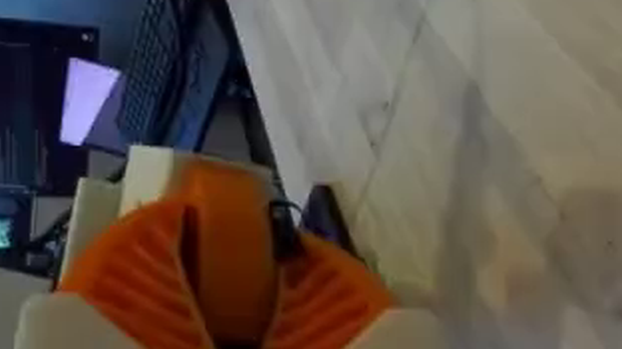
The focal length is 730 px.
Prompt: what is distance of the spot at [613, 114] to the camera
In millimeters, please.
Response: approx. 277 mm

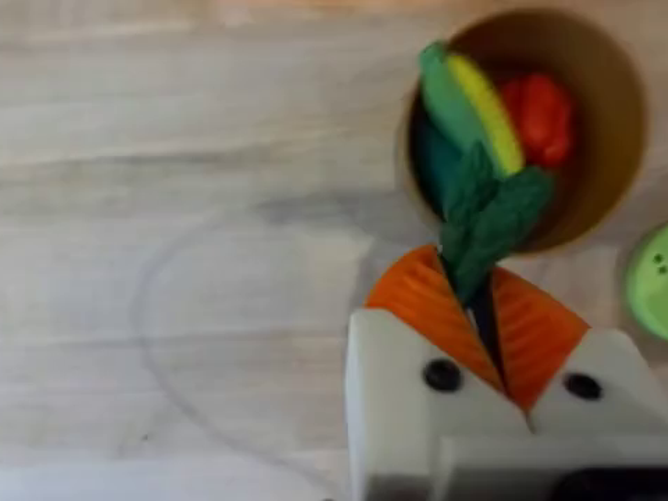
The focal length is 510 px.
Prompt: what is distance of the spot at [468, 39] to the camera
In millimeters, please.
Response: approx. 299 mm

